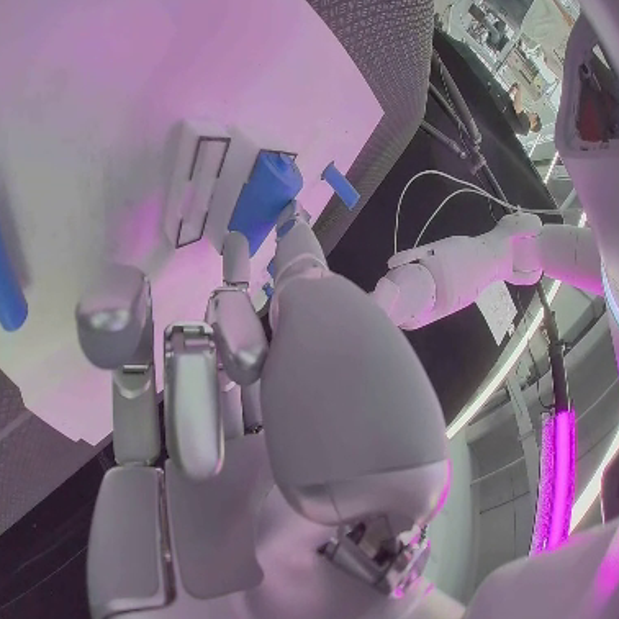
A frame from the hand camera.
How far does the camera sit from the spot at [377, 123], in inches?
~10.3 inches
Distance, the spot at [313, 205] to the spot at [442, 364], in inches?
~41.0 inches
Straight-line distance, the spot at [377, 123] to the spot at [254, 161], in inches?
~9.8 inches
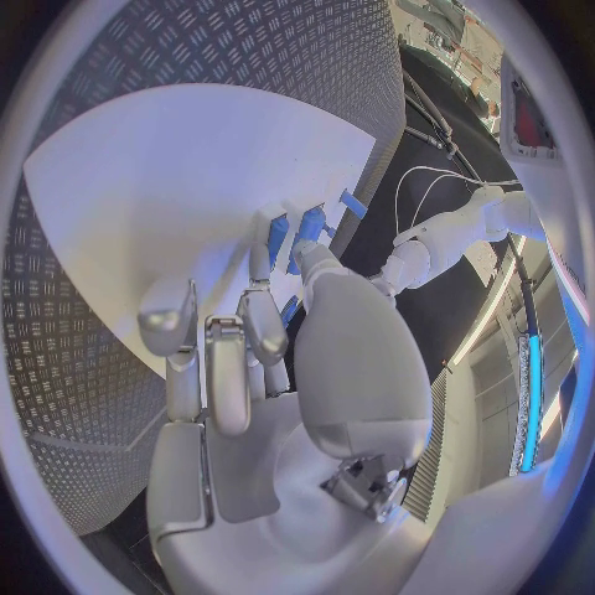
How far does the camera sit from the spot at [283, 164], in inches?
~4.1 inches
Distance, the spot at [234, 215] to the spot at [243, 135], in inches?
~1.6 inches
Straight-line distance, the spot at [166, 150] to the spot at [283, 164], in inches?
~3.1 inches
